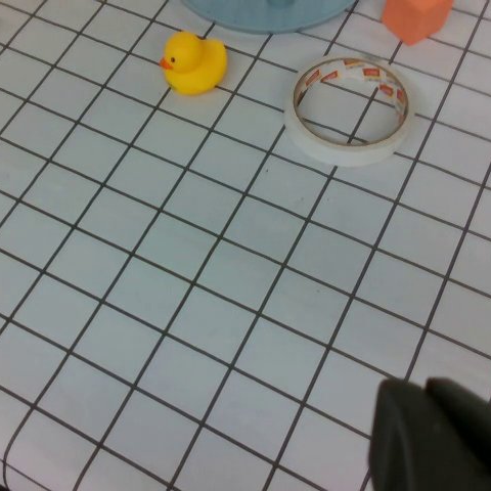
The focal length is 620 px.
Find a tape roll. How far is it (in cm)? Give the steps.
Position in the image: (348, 107)
Endpoints: (283, 110), (413, 110)
Size in pixels = 413 - 283 = 130 px
True size: about 9.3 cm
Distance = focal length * true size / size in pixels = 620 * 9.3 / 130 = 44.4 cm
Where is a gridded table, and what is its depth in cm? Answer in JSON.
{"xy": [103, 257], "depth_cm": 43.2}
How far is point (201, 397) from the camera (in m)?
0.385
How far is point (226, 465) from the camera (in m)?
0.367
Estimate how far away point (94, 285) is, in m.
0.423
